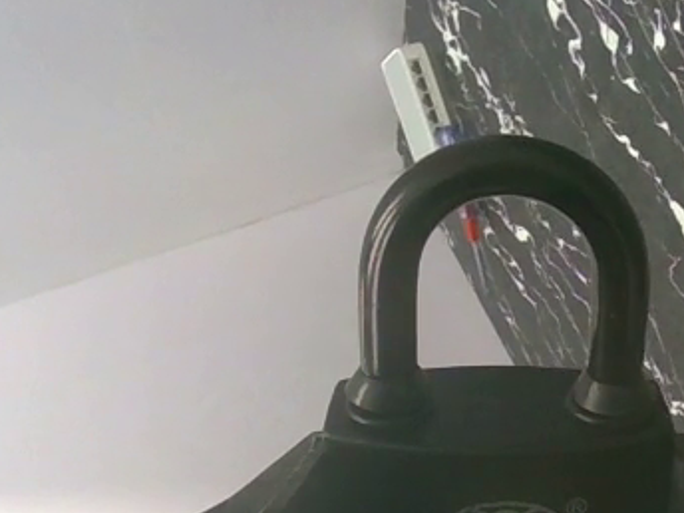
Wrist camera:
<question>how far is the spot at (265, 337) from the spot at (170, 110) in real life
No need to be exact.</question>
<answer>25 centimeters</answer>
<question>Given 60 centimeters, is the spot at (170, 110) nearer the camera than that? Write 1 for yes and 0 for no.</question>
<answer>0</answer>
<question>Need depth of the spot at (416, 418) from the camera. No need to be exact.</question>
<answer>13 centimeters</answer>
